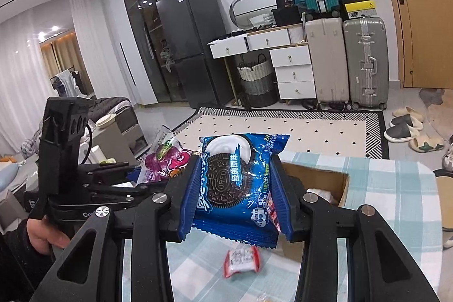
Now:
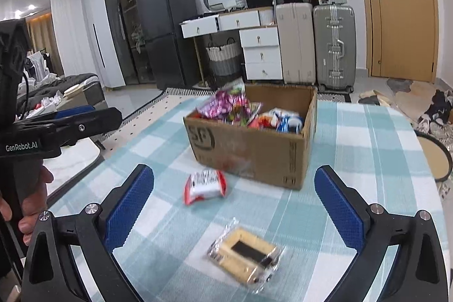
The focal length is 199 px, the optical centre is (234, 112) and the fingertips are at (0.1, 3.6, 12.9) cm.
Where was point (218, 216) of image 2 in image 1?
[251, 287]
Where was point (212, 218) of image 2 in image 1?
[247, 289]
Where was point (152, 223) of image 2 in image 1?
[196, 290]
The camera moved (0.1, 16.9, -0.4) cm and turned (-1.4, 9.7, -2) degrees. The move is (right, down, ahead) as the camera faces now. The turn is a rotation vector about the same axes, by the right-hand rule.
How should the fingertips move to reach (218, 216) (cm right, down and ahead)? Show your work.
In image 1: (251, 287)
Lens distortion: too large to triangulate
Depth ≈ 28.2 cm
Right of the camera ≈ -2.5 cm
Down from the camera ≈ 16.5 cm
Offset = (right, down, depth) - fingertips = (-2.5, 16.5, 28.2) - (0.1, 3.6, 12.9) = (-2.6, 12.9, 15.3) cm
If I closed now, would that point be between the fingertips? no
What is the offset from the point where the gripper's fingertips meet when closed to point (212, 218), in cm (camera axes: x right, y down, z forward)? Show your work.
In image 1: (247, 289)
Lens distortion: too large to triangulate
Depth ≈ 28.0 cm
Right of the camera ≈ -3.4 cm
Down from the camera ≈ 16.9 cm
Offset = (right, down, depth) - fingertips = (-3.4, 16.9, 28.0) - (0.1, 3.6, 12.9) = (-3.5, 13.3, 15.1) cm
If I closed now, would that point be between the fingertips? no
